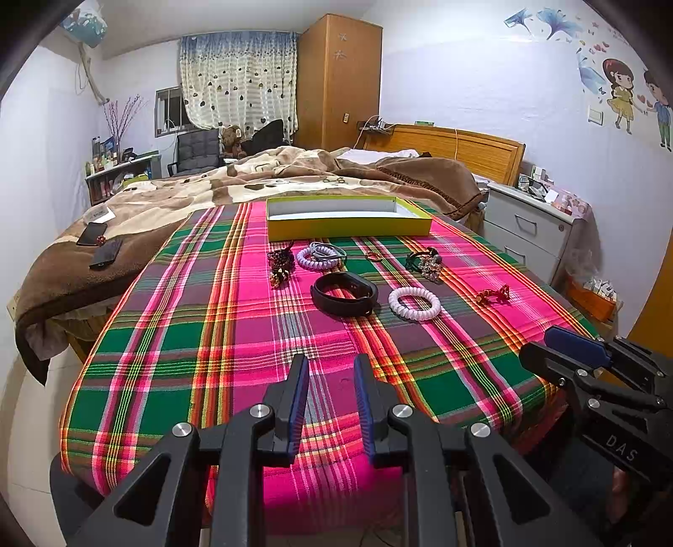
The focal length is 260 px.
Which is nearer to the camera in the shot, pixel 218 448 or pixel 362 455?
pixel 218 448

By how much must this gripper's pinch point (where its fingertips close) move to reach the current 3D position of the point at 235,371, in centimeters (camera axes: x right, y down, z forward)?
(-7.2, 2.2, 4.5)

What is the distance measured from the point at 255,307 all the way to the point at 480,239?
444 mm

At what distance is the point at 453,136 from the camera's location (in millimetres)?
1305

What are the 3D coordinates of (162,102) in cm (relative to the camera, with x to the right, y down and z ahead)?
(-178.4, -200.3, 168.2)

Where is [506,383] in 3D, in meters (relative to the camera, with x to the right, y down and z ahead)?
(0.141, 0.073, 0.168)

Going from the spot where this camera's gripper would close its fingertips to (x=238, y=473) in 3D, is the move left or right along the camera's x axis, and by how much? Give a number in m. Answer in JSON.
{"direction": "left", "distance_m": 0.024}

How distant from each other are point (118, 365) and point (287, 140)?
289.0cm

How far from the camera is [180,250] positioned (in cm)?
34.2

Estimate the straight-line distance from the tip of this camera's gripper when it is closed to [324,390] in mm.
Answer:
50

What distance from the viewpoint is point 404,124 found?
1.66 meters

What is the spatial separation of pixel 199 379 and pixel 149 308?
0.13 metres

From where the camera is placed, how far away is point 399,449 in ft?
0.22

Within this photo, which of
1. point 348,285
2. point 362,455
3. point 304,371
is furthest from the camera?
point 348,285

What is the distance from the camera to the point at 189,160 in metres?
2.02

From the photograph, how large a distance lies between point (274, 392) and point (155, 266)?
0.32m

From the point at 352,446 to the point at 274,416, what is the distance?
0.271ft

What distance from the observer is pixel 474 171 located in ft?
4.06

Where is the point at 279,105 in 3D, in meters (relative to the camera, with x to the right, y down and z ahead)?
(-0.590, -2.035, 2.210)

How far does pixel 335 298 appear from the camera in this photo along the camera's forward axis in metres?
0.23

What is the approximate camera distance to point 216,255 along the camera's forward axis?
13.07 inches

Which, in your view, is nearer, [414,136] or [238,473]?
[238,473]

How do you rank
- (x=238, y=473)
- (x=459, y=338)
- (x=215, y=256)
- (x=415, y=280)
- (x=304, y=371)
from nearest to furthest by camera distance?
(x=238, y=473) < (x=304, y=371) < (x=459, y=338) < (x=415, y=280) < (x=215, y=256)

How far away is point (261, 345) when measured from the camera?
201 millimetres

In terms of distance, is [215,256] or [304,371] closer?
[304,371]

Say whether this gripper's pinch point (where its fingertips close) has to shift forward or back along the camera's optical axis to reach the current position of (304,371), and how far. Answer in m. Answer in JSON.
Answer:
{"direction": "back", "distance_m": 0.026}

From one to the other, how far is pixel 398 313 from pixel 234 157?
2587mm
